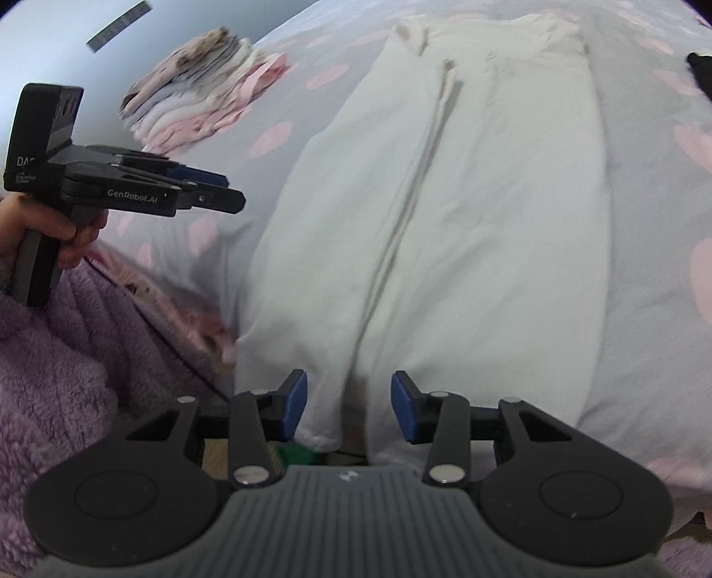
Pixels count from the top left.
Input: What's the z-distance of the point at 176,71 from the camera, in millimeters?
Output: Looks like 397 millimeters.
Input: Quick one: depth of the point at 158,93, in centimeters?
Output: The camera is 44.0 centimeters from the point at 158,93.
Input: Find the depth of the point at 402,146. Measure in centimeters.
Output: That's 23.8 centimeters.
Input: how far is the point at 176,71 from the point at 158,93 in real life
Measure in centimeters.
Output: 7.4 centimeters
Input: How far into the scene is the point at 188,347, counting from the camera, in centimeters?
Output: The depth is 31.0 centimeters.
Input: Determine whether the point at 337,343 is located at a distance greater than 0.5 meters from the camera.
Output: no
